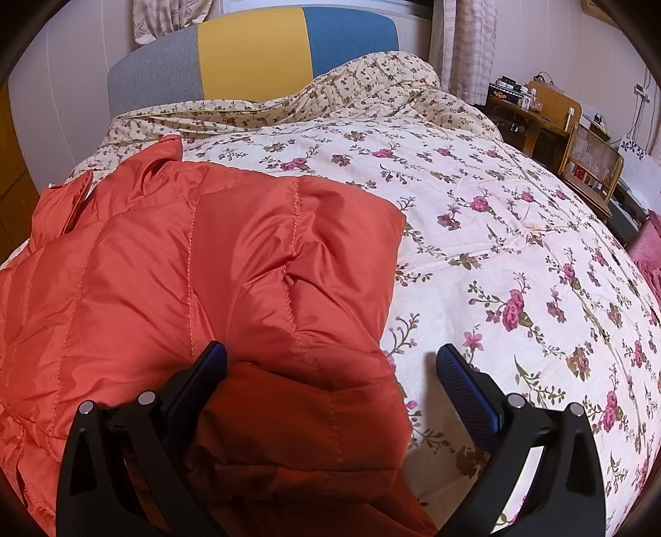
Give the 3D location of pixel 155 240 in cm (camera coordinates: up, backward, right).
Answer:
(2.1, -11.9, -10.0)

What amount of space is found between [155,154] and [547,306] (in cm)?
36.1

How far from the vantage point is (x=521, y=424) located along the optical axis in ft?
0.156

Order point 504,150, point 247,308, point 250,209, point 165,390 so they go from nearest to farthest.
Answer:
point 165,390
point 247,308
point 250,209
point 504,150

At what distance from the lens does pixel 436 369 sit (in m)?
0.111

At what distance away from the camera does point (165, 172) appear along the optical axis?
178mm

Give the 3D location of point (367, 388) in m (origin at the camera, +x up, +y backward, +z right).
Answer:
(-0.040, -0.084, 0.013)

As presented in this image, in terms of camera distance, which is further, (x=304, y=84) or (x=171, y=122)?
(x=304, y=84)

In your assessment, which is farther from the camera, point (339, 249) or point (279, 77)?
point (279, 77)

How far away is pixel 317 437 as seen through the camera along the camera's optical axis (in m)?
0.073

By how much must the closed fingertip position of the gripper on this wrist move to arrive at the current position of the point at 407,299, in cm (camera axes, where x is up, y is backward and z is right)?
(2.4, -0.9, 4.2)

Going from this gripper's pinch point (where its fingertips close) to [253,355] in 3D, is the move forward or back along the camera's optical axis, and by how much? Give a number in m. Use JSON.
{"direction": "back", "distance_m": 0.033}

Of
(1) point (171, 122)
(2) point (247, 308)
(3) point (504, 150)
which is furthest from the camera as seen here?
(1) point (171, 122)

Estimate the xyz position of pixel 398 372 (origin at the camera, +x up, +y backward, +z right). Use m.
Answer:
(-0.045, -0.111, 0.032)

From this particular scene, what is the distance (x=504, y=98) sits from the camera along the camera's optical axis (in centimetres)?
89.5

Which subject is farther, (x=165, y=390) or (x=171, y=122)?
(x=171, y=122)

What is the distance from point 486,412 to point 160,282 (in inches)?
5.95

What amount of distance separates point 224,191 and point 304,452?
0.141 m

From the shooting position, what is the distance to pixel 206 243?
120mm

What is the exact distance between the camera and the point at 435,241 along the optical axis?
0.169m

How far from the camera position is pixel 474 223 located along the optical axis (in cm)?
18.5

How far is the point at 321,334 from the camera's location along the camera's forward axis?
9.4 cm

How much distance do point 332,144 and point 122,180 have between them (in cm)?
23.2

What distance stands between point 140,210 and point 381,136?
288mm

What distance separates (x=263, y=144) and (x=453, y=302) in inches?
10.99

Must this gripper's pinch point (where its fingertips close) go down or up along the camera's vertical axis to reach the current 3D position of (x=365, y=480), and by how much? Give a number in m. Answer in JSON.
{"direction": "down", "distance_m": 0.030}

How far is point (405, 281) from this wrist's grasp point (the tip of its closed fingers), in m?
0.057
